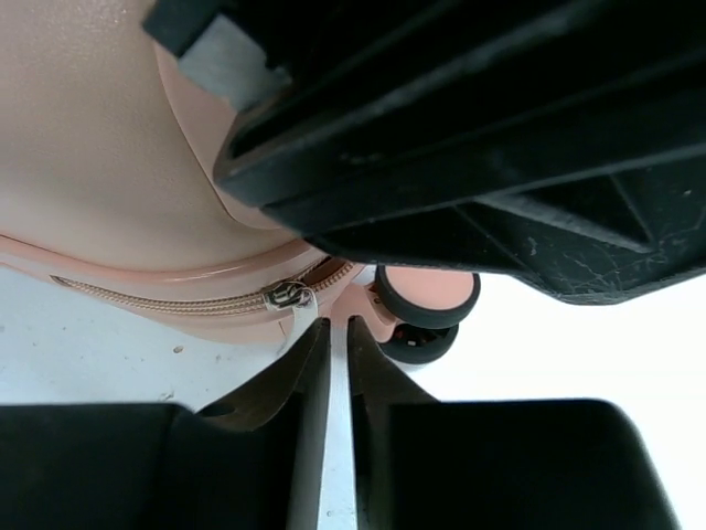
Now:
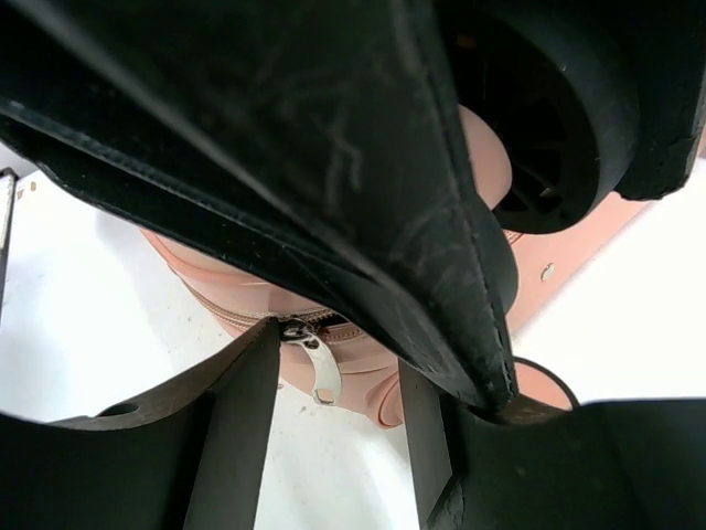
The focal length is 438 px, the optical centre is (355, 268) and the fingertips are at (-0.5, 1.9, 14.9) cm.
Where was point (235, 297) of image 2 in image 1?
[239, 283]
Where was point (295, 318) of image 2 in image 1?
[285, 282]
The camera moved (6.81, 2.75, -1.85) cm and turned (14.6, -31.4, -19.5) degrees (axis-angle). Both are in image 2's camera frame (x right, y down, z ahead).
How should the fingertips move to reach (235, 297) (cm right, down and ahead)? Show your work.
In image 1: (239, 283)
Lens distortion: small
Without the rotation = (239, 283) rotated by (-14.6, 31.4, 19.5) degrees = (463, 400)
Shift in x = 463 - 235 = 228 px
Pixels from centre = 463 - 355 = 108 px
Depth = (focal length · move right - pixels from centre · move ahead) / shift = (438 · 6.81 - 108 · (-1.85)) / 228 = (2982.78 - (-199.8)) / 228 = 3182.58 / 228 = 14.0 cm
Right of the camera = (x - centre x) · depth / focal length = (235 - 355) · 14.0 / 438 = -3.8 cm
Down from the camera = (y - centre y) · depth / focal length = (297 - 268) · 14.0 / 438 = 0.9 cm
From the fingertips = (right, down, depth) - fingertips = (-3.8, 0.9, 14.0) - (-0.5, 1.9, 14.9) = (-3.3, -1.0, -0.9) cm
If I closed now, would that point be between the fingertips? maybe
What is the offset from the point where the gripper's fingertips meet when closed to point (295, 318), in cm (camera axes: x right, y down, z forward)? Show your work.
In image 1: (285, 282)
Lens distortion: small
Without the rotation = (285, 282) rotated by (-14.6, 31.4, 19.5) degrees = (511, 420)
Shift in x = 511 - 295 = 216 px
Pixels from centre = 511 - 355 = 156 px
Depth = (focal length · move right - pixels from centre · move ahead) / shift = (438 · 6.81 - 156 · (-1.85)) / 216 = (2982.78 - (-288.6)) / 216 = 3271.38 / 216 = 15.1 cm
Right of the camera = (x - centre x) · depth / focal length = (295 - 355) · 15.1 / 438 = -2.1 cm
Down from the camera = (y - centre y) · depth / focal length = (318 - 268) · 15.1 / 438 = 1.7 cm
From the fingertips = (right, down, depth) - fingertips = (-2.1, 1.7, 15.1) - (-0.5, 1.9, 14.9) = (-1.6, -0.2, 0.2) cm
If I closed now, would that point be between the fingertips? yes
